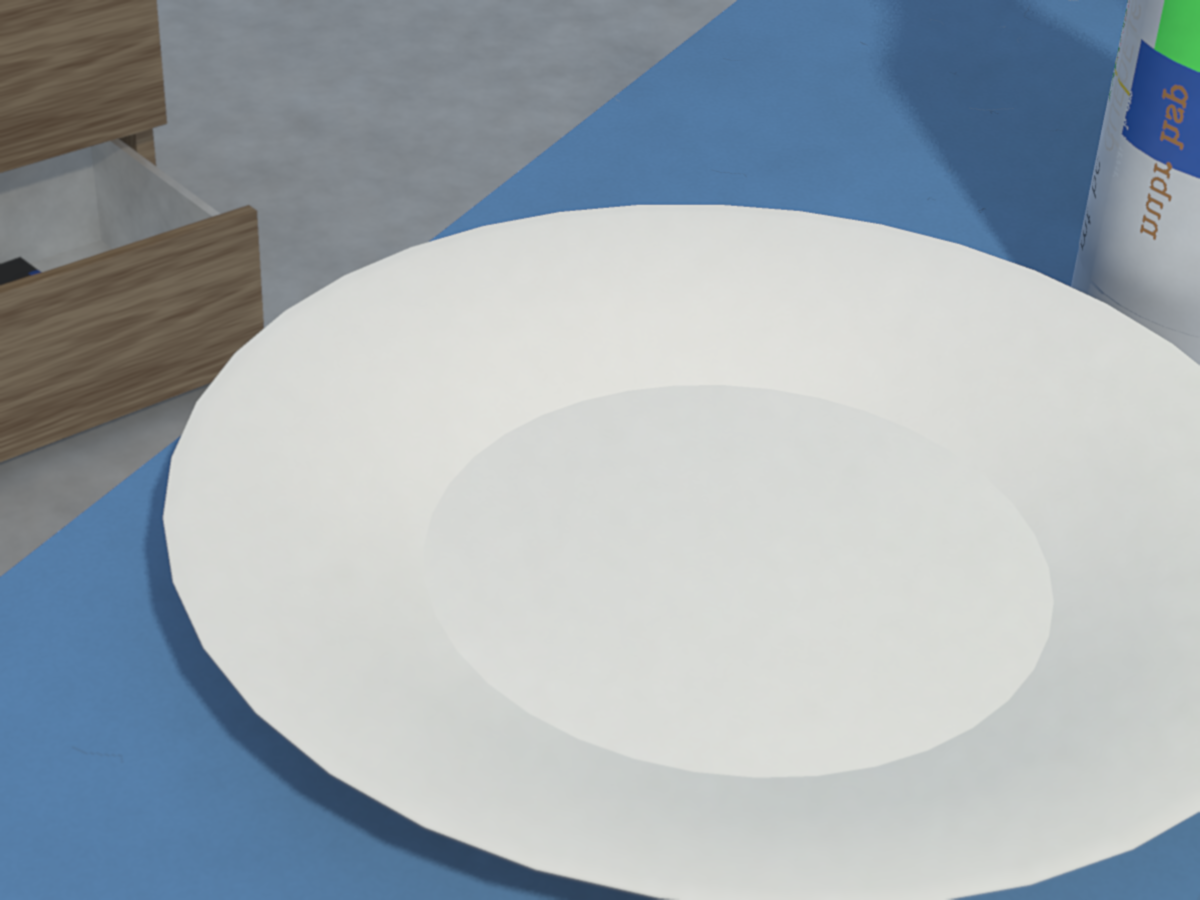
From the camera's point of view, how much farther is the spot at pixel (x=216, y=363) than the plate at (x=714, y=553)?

about 56.5 in

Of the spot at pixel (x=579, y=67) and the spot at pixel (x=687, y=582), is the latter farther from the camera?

nope

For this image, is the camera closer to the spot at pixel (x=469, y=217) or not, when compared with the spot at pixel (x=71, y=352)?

yep

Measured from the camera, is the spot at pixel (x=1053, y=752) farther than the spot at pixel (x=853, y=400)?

nope

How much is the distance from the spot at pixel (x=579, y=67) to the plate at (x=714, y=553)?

about 82.1 in

